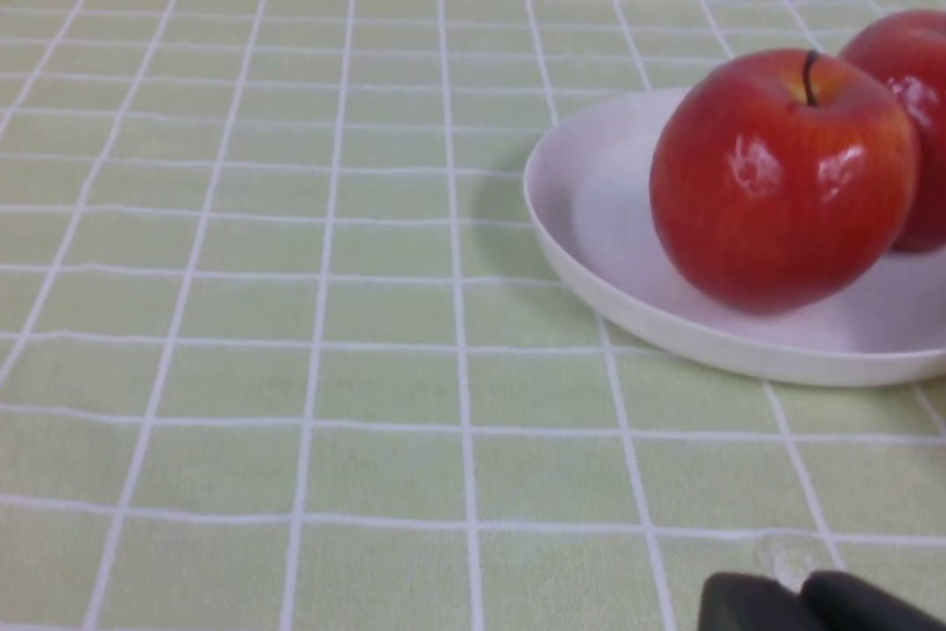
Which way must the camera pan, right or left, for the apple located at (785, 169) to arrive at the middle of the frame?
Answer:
right
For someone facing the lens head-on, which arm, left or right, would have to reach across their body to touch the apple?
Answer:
right
